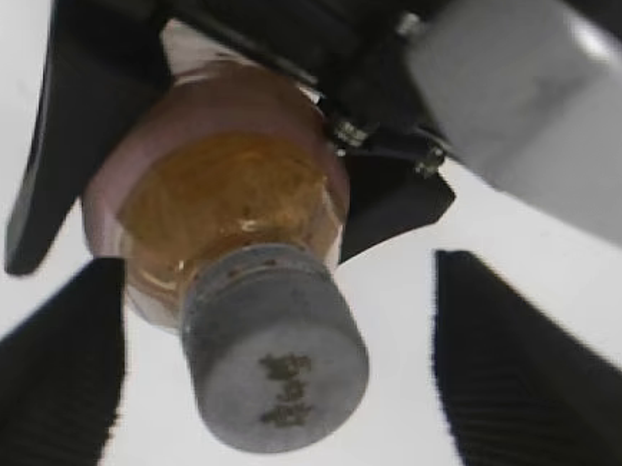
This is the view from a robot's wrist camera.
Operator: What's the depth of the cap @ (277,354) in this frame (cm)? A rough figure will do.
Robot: Estimated at 11 centimetres.
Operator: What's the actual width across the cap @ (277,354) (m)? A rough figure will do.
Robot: 0.03 metres, roughly.
